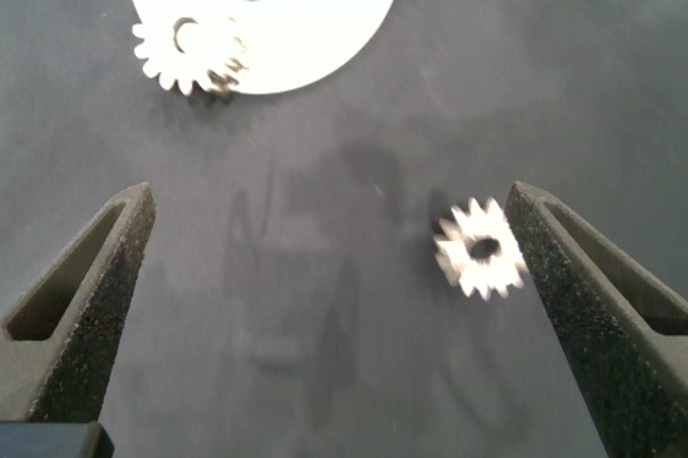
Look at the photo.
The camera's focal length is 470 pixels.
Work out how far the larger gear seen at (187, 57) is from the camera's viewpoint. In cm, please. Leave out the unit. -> 23.8
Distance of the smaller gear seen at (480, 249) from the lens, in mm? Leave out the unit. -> 209
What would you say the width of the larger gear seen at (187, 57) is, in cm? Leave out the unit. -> 3.9
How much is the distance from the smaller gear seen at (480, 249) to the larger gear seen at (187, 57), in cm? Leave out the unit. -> 17.0
